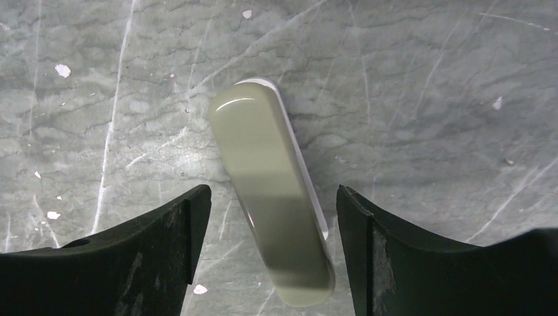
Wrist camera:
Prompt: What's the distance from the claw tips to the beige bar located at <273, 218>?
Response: 1.1 inches

